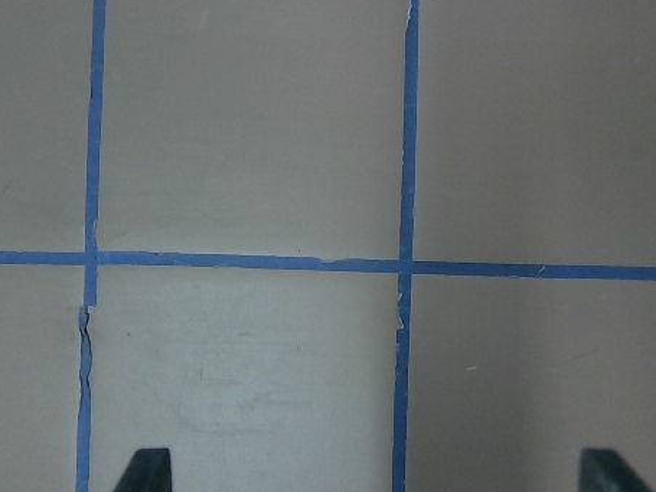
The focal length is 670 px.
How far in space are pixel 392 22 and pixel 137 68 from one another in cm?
20.0

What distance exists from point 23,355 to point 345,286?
256 millimetres

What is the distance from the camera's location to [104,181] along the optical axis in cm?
51.4

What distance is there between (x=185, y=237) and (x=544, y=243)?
27.2 centimetres

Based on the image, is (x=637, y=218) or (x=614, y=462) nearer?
(x=614, y=462)

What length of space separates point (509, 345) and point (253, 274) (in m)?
0.200

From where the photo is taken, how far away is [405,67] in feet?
1.647

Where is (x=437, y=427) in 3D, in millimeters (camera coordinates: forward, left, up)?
(508, -82, -136)

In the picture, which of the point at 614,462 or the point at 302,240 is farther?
the point at 302,240

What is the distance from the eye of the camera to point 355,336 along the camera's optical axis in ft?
1.669

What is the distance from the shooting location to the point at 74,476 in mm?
521

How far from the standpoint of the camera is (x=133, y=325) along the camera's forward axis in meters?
0.516

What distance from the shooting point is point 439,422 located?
19.99 inches

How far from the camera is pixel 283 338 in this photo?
0.511m

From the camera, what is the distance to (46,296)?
518 millimetres

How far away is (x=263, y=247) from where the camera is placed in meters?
0.510

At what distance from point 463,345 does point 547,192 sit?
0.428 feet

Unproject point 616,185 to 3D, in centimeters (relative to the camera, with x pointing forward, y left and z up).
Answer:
(49.8, -21.5, 4.5)

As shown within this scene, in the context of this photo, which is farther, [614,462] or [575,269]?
[575,269]

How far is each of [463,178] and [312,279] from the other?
0.138 meters

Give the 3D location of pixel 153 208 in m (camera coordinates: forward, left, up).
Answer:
(0.513, 0.135, 0.029)
